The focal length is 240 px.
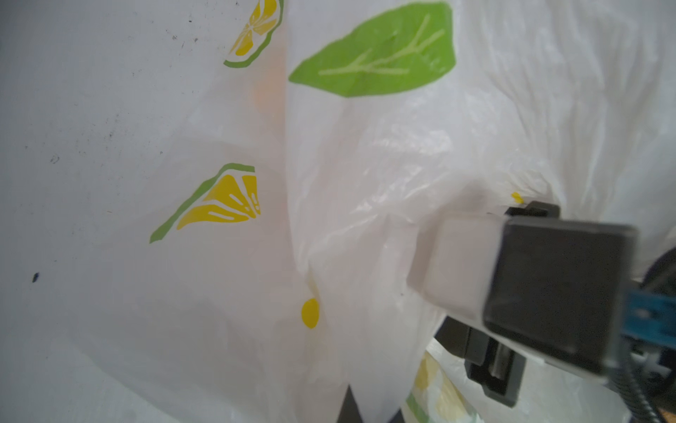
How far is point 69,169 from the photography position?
0.530 feet

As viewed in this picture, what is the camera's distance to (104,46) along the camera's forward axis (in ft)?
0.597

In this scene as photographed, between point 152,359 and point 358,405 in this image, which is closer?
point 358,405

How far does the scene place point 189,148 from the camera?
0.185 m

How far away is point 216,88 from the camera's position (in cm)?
20.0

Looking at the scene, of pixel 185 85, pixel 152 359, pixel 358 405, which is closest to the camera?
pixel 358 405

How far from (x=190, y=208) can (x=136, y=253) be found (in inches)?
1.72

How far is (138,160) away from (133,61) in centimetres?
7.8

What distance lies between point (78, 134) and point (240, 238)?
13.0cm

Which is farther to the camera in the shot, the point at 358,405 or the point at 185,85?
the point at 185,85

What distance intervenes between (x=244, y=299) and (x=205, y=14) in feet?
0.762

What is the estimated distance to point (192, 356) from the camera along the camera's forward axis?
0.159m

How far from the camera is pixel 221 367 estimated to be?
0.528 ft

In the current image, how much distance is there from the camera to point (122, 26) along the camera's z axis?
0.618 feet

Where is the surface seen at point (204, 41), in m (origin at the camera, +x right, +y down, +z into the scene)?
(-0.125, -0.143, 0.204)

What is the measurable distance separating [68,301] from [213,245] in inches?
3.43

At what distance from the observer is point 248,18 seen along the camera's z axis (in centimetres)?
22.0

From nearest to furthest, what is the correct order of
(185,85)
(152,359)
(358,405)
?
(358,405) < (152,359) < (185,85)

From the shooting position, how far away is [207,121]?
0.633 ft

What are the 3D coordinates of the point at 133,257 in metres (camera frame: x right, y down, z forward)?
(-0.148, 0.025, 0.162)

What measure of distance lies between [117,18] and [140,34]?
1.9cm

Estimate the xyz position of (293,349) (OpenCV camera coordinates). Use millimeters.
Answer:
(-40, 88, 170)
